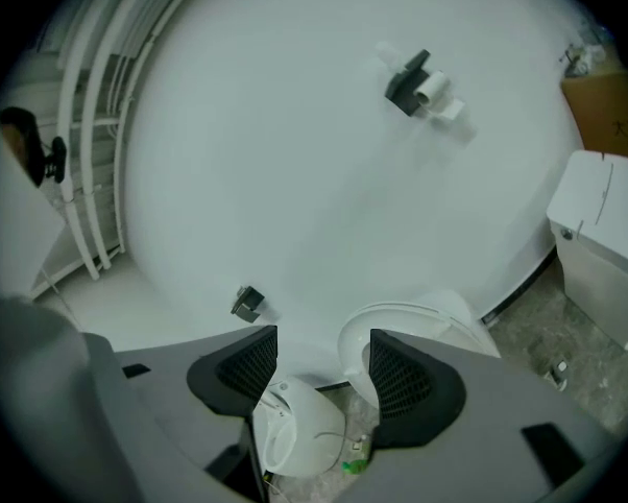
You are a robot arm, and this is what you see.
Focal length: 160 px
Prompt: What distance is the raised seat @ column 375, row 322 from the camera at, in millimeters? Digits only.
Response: 321

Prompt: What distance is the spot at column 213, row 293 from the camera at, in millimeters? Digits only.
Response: 904

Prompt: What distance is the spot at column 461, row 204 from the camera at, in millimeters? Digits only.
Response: 388

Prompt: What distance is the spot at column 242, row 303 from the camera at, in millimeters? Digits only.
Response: 717

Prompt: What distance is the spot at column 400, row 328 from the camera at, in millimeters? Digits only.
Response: 299

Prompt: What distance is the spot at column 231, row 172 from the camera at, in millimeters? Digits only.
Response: 536

